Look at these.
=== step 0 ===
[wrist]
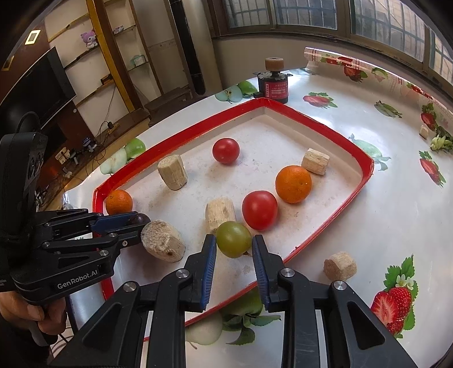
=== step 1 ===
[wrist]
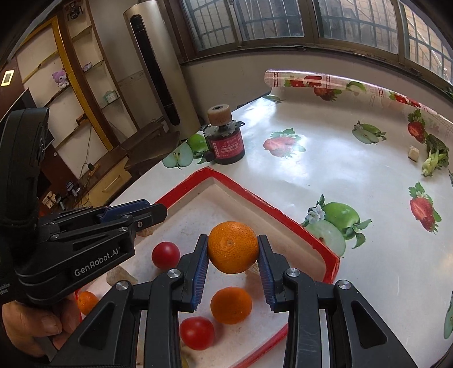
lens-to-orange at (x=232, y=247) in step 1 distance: 97 mm
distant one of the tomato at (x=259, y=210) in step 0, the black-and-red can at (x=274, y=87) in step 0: The black-and-red can
